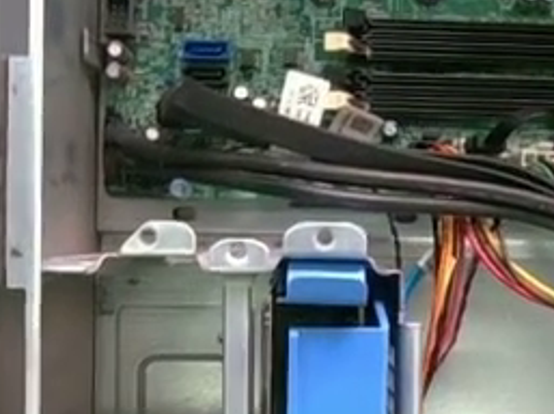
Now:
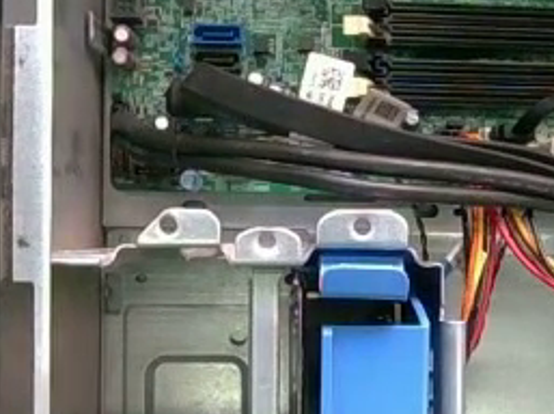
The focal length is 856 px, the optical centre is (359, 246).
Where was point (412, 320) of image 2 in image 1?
[374, 322]
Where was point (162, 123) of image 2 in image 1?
[153, 134]
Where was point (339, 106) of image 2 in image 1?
[316, 121]
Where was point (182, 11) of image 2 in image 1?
[172, 27]
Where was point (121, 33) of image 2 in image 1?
[115, 48]
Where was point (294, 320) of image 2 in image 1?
[265, 322]
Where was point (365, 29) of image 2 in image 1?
[345, 44]
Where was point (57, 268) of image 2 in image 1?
[47, 275]
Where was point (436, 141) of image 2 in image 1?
[406, 154]
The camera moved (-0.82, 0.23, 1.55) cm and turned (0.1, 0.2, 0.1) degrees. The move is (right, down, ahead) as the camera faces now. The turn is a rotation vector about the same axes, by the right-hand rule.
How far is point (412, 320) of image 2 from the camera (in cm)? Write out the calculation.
In image 1: (374, 322)
Lens distortion: small
With the camera's turn undone = (374, 322) rotated by (-0.1, -0.2, -0.1) degrees = (371, 323)
Parallax in x = 371 - 412 = -41 px
Pixels from centre = 371 - 359 = 12 px
Depth = (focal length × move right - pixels from centre × move ahead) / parallax = (856 × (-0.82) - 12 × 1.55) / (-41) = (-701.92 - 18.6) / (-41) = -720.52 / (-41) = 17.6 cm
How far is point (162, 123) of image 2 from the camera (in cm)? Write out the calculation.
In image 1: (153, 134)
Lens distortion: small
With the camera's turn undone = (153, 134) rotated by (-0.1, -0.2, -0.1) degrees = (150, 136)
Parallax in y = 136 - 123 = 13 px
Pixels from centre = 136 - 246 = -110 px
Depth = (focal length × move down - pixels from centre × move ahead) / parallax = (856 × 0.23 - (-110) × 1.55) / 13 = (196.88 - (-170.5)) / 13 = 367.38 / 13 = 28.3 cm
